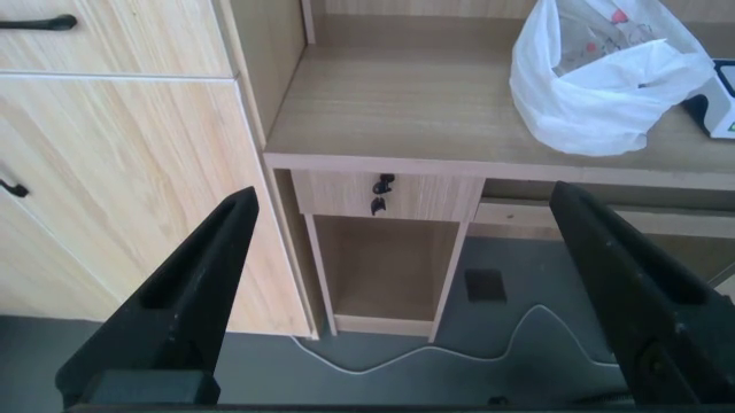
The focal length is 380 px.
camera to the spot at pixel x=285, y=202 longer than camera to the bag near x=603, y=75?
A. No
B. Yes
B
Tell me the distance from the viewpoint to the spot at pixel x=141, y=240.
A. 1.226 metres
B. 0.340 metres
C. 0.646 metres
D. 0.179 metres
C
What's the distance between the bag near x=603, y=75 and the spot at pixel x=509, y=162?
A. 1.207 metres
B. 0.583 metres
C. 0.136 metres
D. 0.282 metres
C
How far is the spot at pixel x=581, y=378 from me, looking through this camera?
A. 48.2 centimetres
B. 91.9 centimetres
B
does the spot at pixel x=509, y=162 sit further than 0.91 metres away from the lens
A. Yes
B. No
B
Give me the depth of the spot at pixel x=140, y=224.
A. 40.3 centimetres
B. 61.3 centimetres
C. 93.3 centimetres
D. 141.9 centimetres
B
